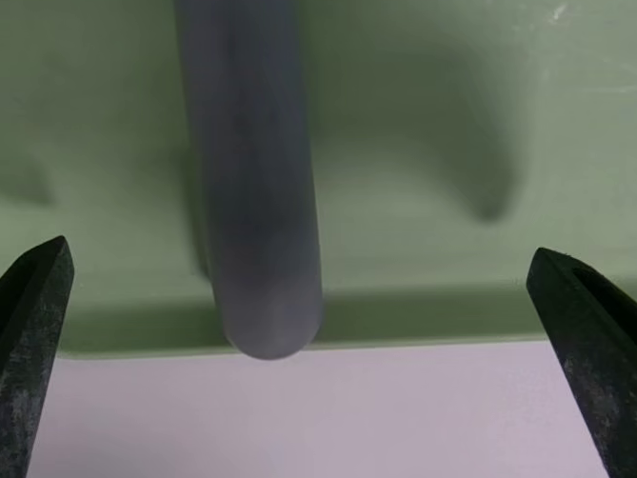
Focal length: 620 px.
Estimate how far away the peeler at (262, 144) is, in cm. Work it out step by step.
True span: about 2.1 cm
Edges: (194, 152), (310, 140)
Span in the image = sqrt((310 - 194)^2 + (152 - 140)^2) = 117 px
Distance from the camera = focal length * true span / span in the image = 620 * 2.1 / 117 = 11.1 cm
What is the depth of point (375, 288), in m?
0.149
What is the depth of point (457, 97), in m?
0.115
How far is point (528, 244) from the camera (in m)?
0.139
